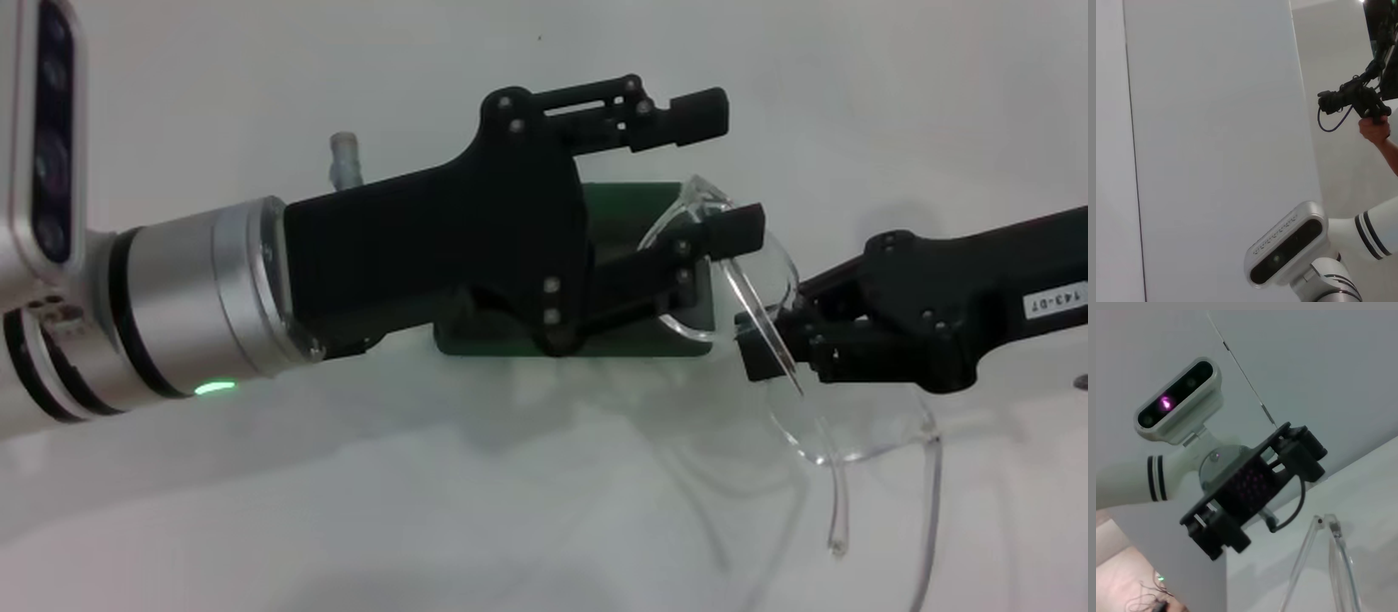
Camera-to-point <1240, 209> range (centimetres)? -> approx. 77.7 centimeters
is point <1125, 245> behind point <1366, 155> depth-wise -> no
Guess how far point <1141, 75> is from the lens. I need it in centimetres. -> approx. 86.0 centimeters
